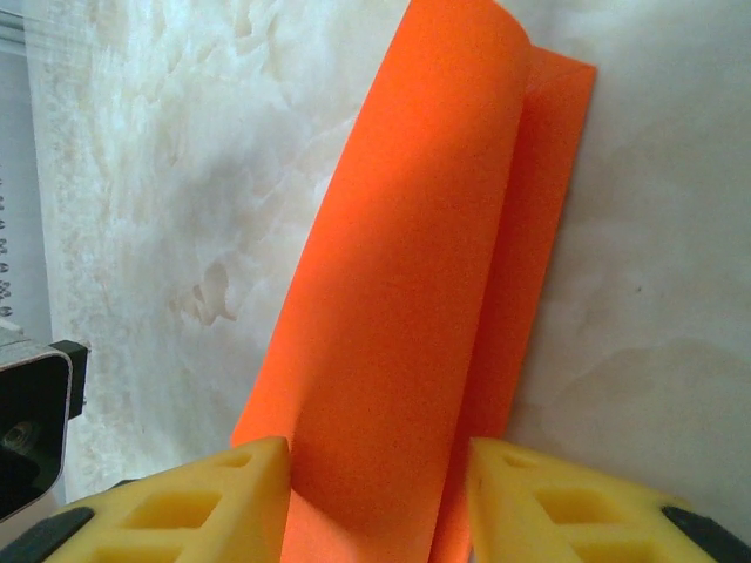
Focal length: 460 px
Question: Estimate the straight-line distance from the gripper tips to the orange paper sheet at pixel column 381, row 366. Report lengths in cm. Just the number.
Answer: 2.4

